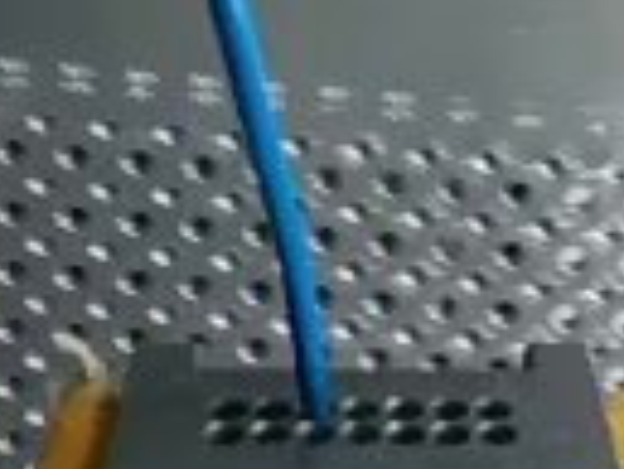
[request] Not the pixel distance, the real one: how far is pixel column 370, row 142 from pixel column 113, row 26? Reply in plain English.
[reply] Straight line: 8.6 cm.
[request] Compute the depth of pixel column 12, row 205 in camera coordinates. Reply in plain English.
[reply] Pixel column 12, row 205 sits about 46.8 cm away.
[request] Please report the distance between the lens and pixel column 582, row 2. Reply in plain English.
[reply] About 43.6 cm from the camera.
[request] Less than 30 cm between the lens and pixel column 113, row 26? Answer yes or no.
[reply] No.
[request] Tell me how far it is between pixel column 558, row 292 and pixel column 12, row 205. Reply in plain English.
[reply] I get 17.8 cm.
[request] How far away from the viewer does pixel column 558, row 292 sit? Reply in plain English.
[reply] Roughly 46.6 cm.
[request] How far does the camera sit from pixel column 370, row 142? Reply in plain English.
[reply] About 45.4 cm from the camera.
